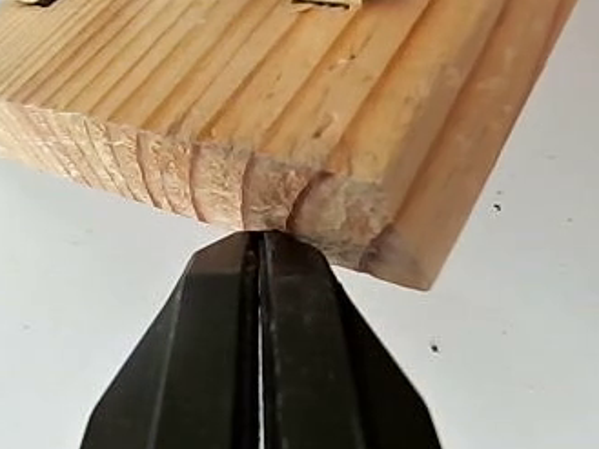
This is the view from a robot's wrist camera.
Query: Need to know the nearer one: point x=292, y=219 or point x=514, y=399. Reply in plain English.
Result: Looking at point x=292, y=219 and point x=514, y=399, what sits nearer the lens is point x=292, y=219.
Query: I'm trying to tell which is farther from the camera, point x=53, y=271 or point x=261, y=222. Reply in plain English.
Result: Comparing point x=261, y=222 and point x=53, y=271, the more distant object is point x=53, y=271.
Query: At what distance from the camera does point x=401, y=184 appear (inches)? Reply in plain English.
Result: Point x=401, y=184 has a depth from the camera of 3.3 inches.
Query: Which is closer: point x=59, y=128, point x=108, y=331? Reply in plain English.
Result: Between point x=59, y=128 and point x=108, y=331, the one that comes first in depth is point x=59, y=128.
